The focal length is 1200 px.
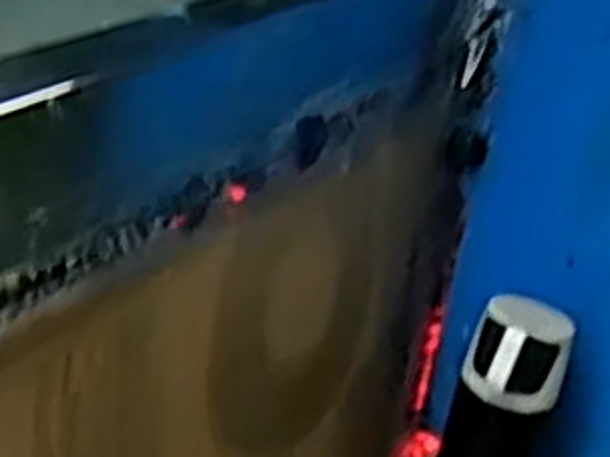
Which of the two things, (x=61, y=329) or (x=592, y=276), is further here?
(x=592, y=276)

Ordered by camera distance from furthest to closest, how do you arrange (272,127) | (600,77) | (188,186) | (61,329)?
(600,77)
(272,127)
(188,186)
(61,329)

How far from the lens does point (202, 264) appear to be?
0.62 meters

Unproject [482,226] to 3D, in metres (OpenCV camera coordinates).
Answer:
(0.129, -0.002, 0.913)

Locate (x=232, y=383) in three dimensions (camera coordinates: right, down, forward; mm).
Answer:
(-42, 88, 688)

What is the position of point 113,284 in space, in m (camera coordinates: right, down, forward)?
(-0.088, 0.026, 0.549)

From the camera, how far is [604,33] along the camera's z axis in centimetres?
83.3

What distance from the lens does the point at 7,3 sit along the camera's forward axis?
0.58m

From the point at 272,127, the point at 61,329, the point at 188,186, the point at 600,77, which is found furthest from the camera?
the point at 600,77

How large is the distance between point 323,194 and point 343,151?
0.03 meters

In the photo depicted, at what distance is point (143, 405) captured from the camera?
1.986ft

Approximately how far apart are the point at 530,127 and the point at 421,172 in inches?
3.22

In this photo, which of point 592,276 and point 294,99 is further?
point 592,276

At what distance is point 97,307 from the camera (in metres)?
0.54

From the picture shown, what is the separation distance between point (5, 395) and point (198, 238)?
0.15m

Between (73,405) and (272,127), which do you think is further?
(272,127)

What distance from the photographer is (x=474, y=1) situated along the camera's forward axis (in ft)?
2.84

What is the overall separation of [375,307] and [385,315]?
0.079 feet

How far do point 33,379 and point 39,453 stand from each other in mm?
40

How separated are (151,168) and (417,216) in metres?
0.36

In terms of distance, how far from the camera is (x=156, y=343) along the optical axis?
597 mm

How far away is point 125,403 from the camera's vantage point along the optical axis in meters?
0.59

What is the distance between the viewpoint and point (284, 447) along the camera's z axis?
0.77 metres
